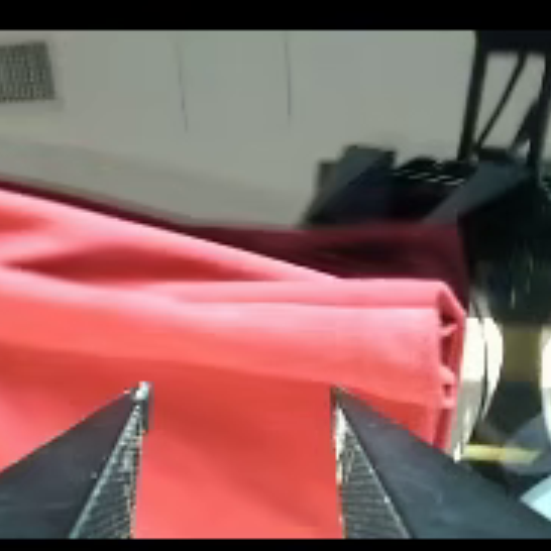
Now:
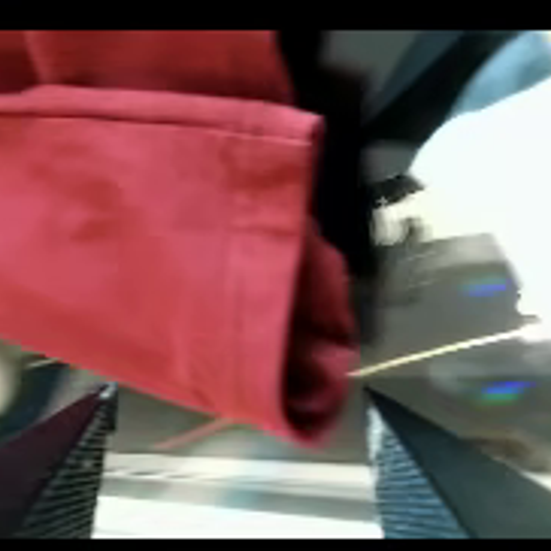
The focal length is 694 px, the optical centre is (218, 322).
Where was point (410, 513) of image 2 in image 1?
on the gripper
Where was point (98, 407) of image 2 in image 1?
on the gripper
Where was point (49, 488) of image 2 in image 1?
on the gripper
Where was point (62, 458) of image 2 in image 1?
on the gripper
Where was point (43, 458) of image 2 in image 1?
on the gripper
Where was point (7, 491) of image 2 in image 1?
on the gripper
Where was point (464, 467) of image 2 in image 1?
on the gripper
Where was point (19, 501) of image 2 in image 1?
on the gripper
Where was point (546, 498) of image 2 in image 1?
on the gripper
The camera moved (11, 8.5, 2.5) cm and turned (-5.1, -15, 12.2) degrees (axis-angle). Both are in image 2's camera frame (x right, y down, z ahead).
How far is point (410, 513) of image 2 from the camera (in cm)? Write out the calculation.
In image 1: it moves with the camera, so can't triangulate
Depth ≈ 13.8 cm
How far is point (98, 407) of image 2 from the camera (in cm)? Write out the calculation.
In image 1: it moves with the camera, so can't triangulate
Depth ≈ 15.4 cm
